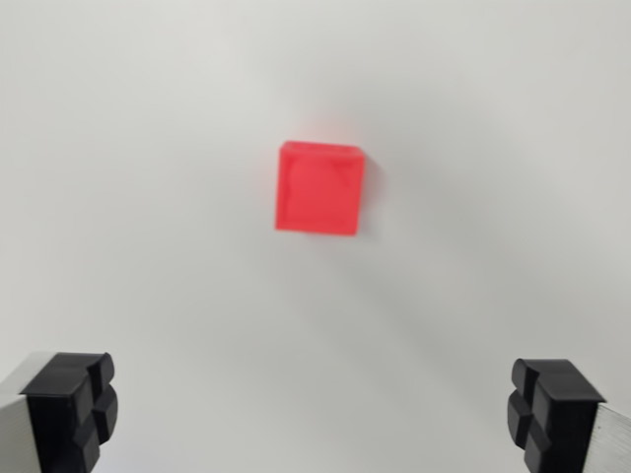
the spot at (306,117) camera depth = 35.7cm
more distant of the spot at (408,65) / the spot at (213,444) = The spot at (213,444)
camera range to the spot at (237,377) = 41.6cm
